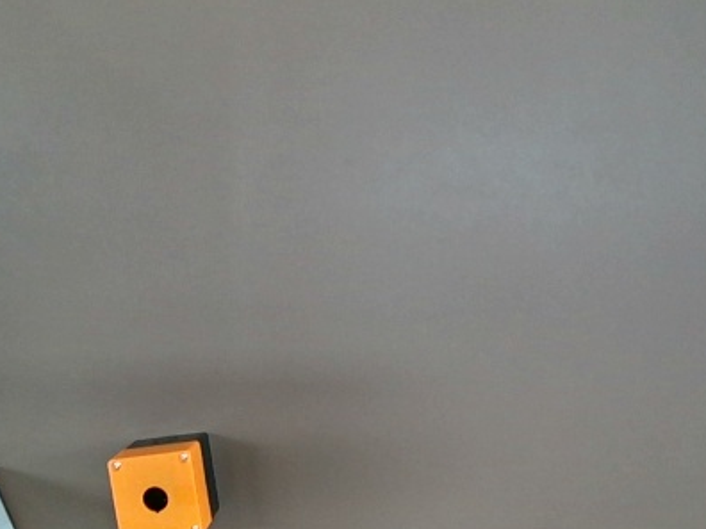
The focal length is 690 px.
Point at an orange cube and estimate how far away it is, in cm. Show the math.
Pixel: (163, 483)
Edge pixels: (112, 498), (214, 482)
Size in pixels = √((214 - 112)² + (498 - 482)²) = 103 px
Real size ≈ 8.6 cm
Distance from the camera = focal length · real size / size in pixels = 690 · 8.6 / 103 = 57.6 cm
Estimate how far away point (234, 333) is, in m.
0.639
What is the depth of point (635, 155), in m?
0.627
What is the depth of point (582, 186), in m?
0.629
